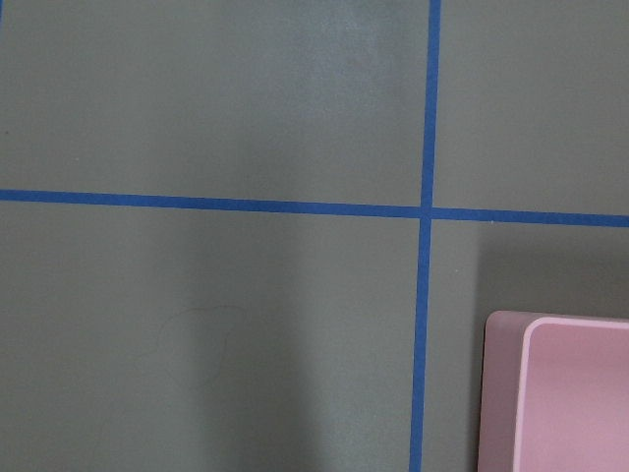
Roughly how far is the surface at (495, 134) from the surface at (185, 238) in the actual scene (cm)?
28.7 centimetres
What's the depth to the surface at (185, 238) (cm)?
40.3 centimetres
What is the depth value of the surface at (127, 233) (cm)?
40.5 centimetres
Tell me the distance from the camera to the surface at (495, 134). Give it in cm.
39.4 centimetres
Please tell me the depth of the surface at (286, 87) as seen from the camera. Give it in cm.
40.4 centimetres
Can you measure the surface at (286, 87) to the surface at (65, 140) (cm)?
20.6 centimetres
